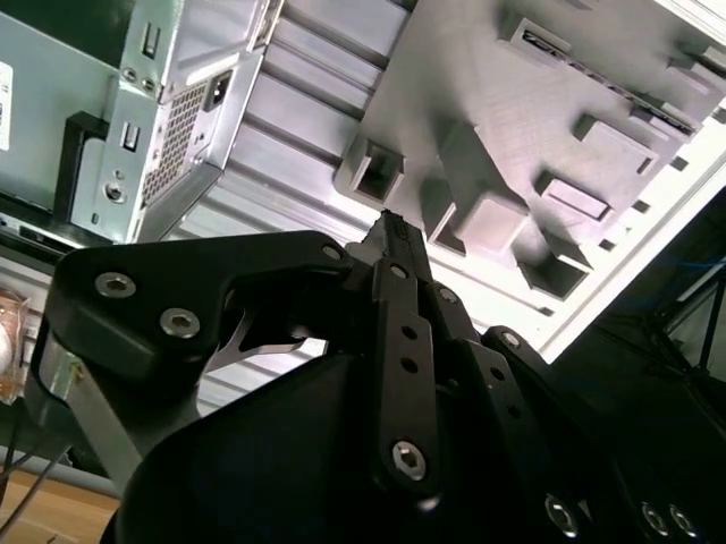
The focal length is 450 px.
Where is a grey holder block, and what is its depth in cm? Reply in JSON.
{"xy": [565, 266], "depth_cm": 36.4}
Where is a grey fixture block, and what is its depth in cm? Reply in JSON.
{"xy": [550, 187], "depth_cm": 33.1}
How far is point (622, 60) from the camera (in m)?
0.296
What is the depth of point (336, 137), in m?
0.338
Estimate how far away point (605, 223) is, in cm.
35.7
